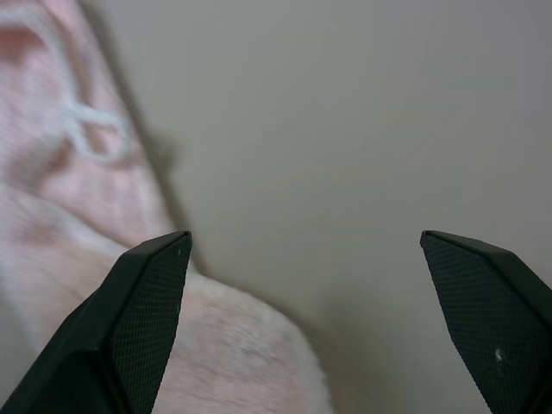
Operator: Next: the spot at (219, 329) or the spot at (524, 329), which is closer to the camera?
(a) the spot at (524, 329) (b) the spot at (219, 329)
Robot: a
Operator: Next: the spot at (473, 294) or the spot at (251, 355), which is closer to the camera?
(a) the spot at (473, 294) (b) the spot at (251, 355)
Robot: a
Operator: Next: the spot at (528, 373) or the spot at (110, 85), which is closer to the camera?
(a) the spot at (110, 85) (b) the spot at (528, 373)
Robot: b
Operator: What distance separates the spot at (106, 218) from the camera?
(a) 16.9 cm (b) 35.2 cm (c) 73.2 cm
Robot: a
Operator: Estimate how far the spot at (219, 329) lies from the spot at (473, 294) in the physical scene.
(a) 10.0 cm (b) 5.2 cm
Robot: a
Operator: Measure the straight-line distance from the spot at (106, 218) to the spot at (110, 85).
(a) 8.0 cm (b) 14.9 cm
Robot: a
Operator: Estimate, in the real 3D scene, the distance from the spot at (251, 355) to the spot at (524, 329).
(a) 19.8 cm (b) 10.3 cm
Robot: b
